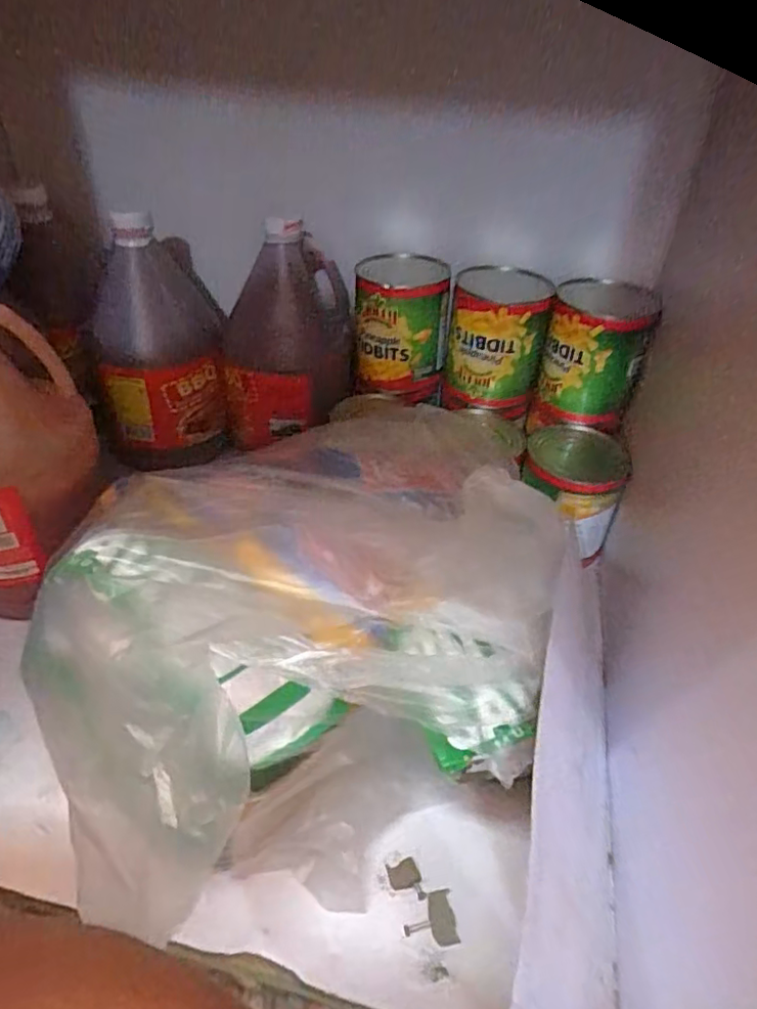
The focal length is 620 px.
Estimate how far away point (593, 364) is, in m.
0.590
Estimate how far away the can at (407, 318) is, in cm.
66.1
